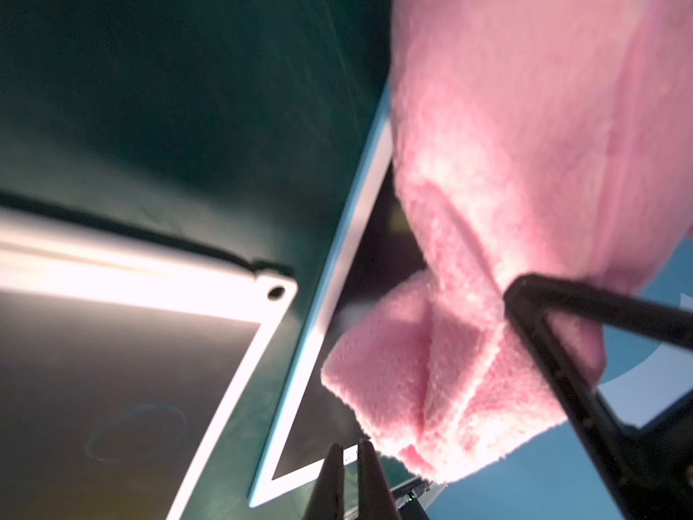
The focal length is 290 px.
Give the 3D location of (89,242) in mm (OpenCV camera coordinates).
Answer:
(-76, -5, 87)

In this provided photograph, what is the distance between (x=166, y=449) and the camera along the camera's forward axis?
0.147 meters

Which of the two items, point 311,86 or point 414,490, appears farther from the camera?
point 414,490

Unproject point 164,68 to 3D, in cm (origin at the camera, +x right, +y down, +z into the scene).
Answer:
(-4.7, -4.6, 7.8)

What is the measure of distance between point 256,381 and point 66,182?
116 mm

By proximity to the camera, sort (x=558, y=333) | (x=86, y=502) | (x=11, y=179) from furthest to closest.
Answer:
(x=86, y=502), (x=558, y=333), (x=11, y=179)

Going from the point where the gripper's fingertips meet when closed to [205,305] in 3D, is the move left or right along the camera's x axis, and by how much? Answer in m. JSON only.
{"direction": "left", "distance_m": 0.058}

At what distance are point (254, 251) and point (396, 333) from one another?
0.211 feet

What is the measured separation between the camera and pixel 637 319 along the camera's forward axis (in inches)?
3.24

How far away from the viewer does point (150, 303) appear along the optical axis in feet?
0.343

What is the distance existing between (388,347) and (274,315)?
0.055m

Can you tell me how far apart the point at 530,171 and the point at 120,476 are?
0.214 meters

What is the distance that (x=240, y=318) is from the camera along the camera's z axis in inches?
4.98

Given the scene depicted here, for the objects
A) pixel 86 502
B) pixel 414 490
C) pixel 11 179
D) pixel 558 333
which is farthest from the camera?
pixel 414 490

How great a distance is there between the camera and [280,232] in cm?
11.9

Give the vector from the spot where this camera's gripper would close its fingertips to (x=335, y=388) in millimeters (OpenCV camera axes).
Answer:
(-7, -3, 28)

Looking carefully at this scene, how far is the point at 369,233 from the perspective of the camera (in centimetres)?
13.8

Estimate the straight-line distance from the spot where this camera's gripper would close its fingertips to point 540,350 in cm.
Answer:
6.7

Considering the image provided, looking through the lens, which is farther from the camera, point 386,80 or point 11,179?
point 386,80

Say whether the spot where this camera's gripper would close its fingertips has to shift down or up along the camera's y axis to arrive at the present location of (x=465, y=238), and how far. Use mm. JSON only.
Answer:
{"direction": "up", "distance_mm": 60}

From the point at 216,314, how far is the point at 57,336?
0.156 feet

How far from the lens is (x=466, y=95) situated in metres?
0.080

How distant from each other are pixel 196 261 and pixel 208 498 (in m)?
0.180

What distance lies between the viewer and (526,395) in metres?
0.099

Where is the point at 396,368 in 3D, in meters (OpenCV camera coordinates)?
(0.019, 0.039, 0.110)

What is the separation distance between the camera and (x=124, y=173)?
0.085 metres

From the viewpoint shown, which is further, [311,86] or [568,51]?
[311,86]
